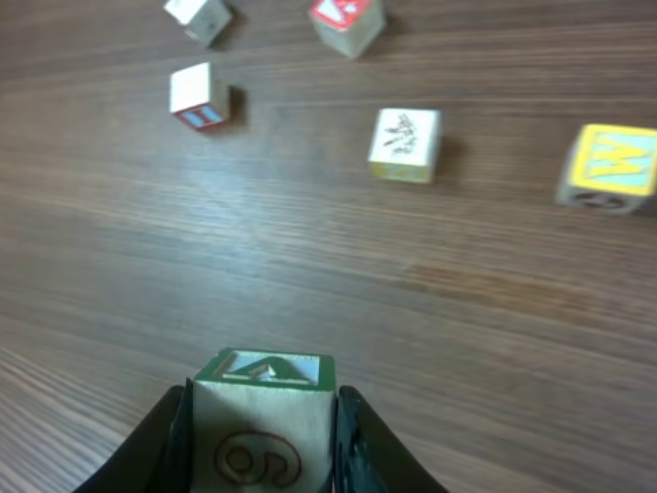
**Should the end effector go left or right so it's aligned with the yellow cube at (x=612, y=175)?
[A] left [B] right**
[B]

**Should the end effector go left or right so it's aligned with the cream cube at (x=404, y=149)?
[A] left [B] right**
[B]

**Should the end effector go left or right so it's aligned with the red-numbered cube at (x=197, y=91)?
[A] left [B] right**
[A]

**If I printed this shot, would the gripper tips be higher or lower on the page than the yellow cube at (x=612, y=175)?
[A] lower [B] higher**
[A]

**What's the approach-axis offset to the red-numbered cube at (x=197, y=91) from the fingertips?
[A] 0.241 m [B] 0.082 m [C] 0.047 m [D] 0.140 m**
[A]

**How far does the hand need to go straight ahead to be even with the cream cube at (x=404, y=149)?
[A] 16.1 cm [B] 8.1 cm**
[A]

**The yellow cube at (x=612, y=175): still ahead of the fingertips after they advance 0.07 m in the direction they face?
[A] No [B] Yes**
[B]

